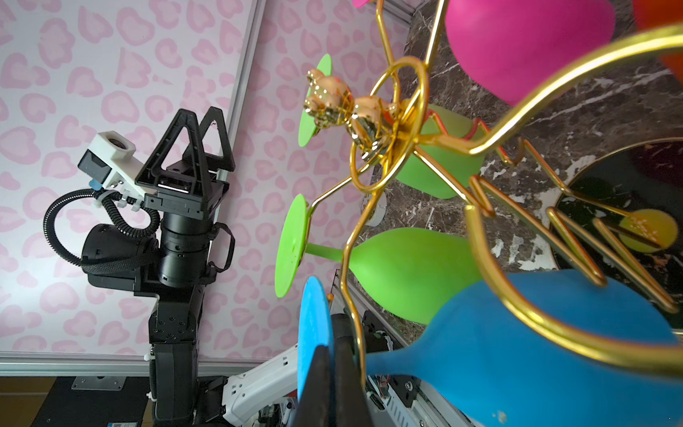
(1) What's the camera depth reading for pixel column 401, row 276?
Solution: It's about 21.8 cm away.
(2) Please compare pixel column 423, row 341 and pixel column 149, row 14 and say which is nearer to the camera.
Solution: Pixel column 423, row 341 is nearer the lens.
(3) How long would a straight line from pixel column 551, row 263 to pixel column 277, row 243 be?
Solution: I'd say 61.8 cm.
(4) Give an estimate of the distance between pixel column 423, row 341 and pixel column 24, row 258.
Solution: Best guess: 86.2 cm.
